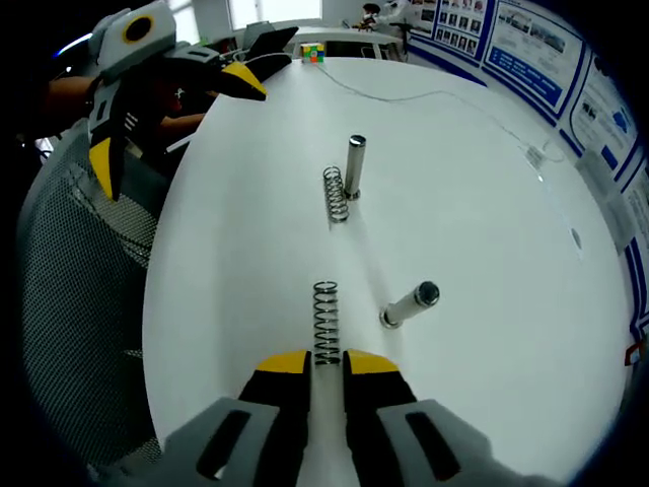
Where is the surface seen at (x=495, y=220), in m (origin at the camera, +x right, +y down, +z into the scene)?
(0.173, -0.031, 0.171)

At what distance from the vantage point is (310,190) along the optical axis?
18.1 centimetres

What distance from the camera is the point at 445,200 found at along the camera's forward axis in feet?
0.588

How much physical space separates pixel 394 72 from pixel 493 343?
0.580m

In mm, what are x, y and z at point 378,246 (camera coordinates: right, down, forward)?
(37, -4, 156)

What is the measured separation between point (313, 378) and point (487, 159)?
327 mm

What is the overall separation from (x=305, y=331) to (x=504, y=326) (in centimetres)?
16.0

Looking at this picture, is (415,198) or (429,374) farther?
(415,198)

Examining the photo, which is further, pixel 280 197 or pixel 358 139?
pixel 280 197

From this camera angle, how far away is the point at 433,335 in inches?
4.96

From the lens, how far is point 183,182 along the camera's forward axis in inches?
7.60

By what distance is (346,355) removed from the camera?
0.109 m

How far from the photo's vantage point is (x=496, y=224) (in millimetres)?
169

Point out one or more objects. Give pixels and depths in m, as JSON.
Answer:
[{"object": "small coiled metal spring", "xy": [325, 318], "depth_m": 0.133}]

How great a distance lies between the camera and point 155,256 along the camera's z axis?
0.498 ft

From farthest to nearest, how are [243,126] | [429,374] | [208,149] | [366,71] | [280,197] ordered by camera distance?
[366,71] → [243,126] → [208,149] → [280,197] → [429,374]

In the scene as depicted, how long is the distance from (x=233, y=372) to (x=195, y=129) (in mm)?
783

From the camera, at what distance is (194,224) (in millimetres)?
166
